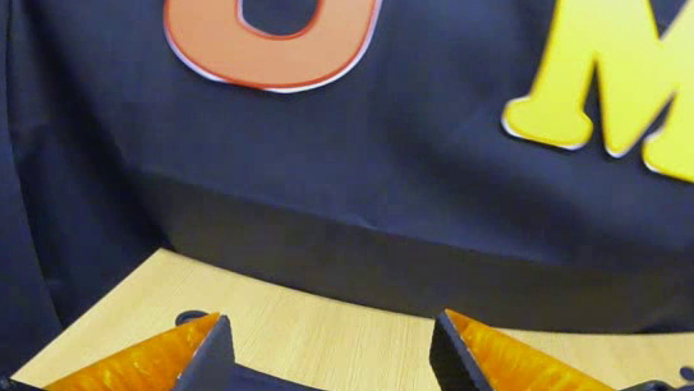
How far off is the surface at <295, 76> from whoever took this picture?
247 mm.
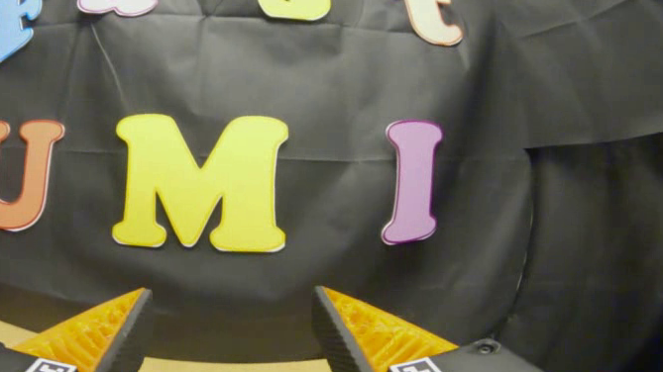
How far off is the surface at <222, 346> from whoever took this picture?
676 mm.
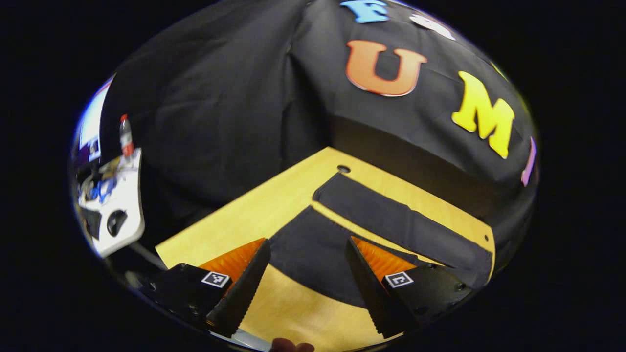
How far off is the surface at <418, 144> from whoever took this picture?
436 mm.
